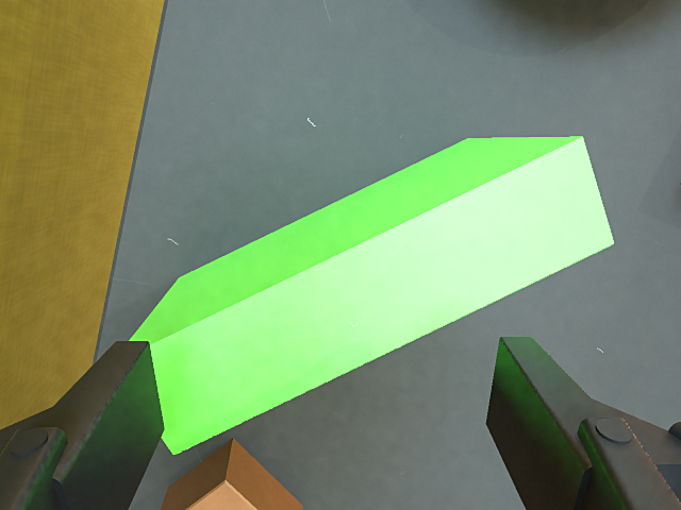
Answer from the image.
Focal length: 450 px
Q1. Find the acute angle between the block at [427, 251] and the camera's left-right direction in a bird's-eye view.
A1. 25°

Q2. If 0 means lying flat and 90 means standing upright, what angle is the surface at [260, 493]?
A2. 90°

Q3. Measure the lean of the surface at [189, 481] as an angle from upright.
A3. 0°

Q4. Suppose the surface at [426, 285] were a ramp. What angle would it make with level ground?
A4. 0°

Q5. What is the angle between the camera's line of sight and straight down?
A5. 16°

